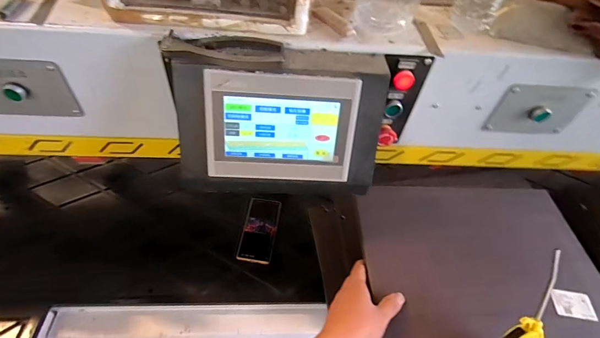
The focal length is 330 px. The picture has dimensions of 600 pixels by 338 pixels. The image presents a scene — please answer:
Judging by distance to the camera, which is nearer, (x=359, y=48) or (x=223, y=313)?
(x=359, y=48)

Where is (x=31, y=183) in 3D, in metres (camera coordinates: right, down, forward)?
(-0.683, 0.037, 0.830)

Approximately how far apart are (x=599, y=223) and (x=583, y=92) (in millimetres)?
399

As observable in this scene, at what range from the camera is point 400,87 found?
0.486 metres

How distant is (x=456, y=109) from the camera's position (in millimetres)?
547

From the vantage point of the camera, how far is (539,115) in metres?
0.545

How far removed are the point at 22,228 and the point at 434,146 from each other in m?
0.915

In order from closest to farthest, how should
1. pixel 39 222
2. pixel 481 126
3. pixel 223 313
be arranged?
pixel 481 126 → pixel 223 313 → pixel 39 222

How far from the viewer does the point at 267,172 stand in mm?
487

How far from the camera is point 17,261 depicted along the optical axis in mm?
690

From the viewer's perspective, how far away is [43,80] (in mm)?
480

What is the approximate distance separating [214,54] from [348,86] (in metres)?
0.176

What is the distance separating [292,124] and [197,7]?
0.196m

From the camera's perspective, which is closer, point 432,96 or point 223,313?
point 432,96

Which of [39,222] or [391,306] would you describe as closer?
[391,306]

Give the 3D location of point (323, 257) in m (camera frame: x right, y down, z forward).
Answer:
(0.050, 0.191, 0.702)

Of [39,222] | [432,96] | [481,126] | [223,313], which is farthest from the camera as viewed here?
[39,222]

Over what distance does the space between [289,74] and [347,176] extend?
0.555 feet

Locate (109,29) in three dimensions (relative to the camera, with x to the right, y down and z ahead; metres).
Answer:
(-0.252, -0.185, 0.432)

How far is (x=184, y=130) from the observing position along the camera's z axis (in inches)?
17.54

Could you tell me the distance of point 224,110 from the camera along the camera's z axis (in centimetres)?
43.4

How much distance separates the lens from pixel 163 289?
684mm

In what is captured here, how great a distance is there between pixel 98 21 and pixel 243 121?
0.234 metres
